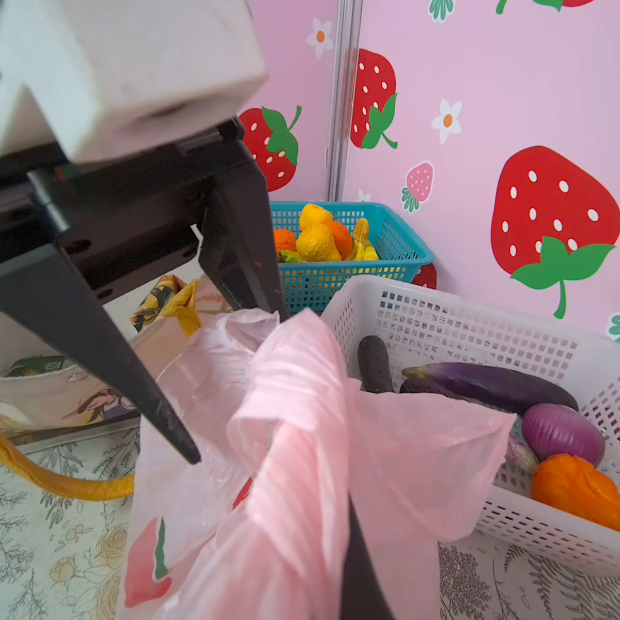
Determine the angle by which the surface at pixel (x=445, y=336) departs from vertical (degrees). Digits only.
13

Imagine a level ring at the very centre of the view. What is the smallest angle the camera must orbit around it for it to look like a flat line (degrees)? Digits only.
35

